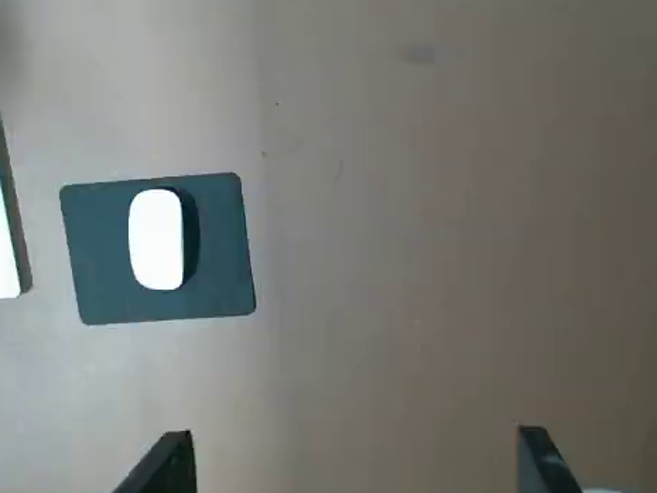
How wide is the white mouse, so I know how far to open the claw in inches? about 2.4 inches
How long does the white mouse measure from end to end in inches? about 4.4 inches
